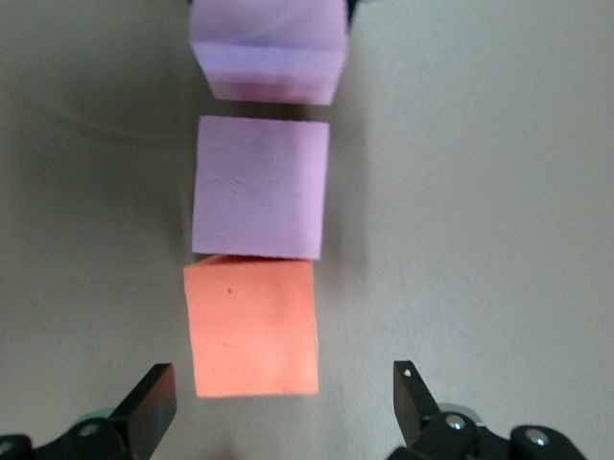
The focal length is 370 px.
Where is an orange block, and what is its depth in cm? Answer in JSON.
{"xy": [250, 304], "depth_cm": 16.9}
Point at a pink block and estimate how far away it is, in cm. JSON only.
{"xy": [261, 50], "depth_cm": 15.4}
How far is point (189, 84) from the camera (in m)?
0.23
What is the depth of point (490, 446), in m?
0.10
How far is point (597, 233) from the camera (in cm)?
22.4
